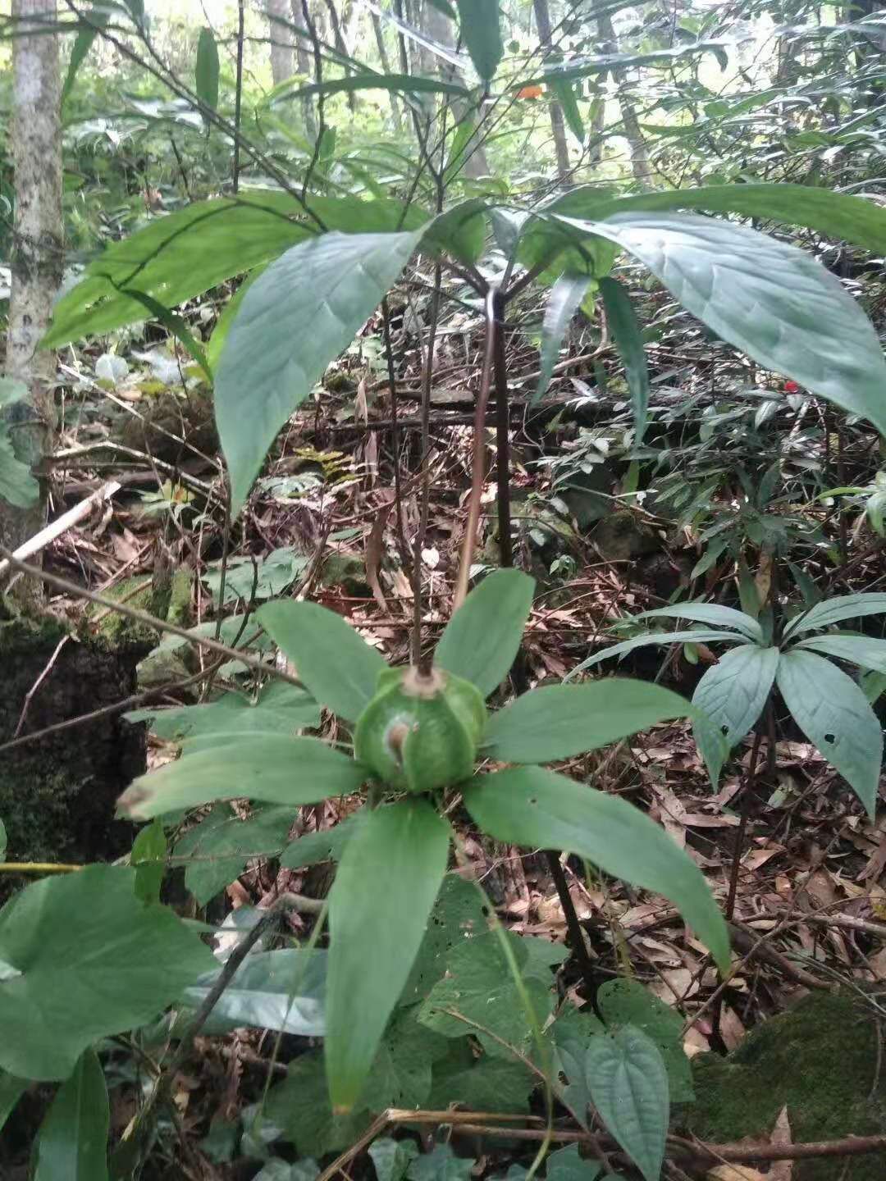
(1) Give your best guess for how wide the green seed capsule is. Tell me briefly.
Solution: The true width of the green seed capsule is 30 mm.
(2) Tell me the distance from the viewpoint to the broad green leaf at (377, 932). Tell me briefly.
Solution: Measured from the camera, the broad green leaf at (377, 932) is 192 mm away.
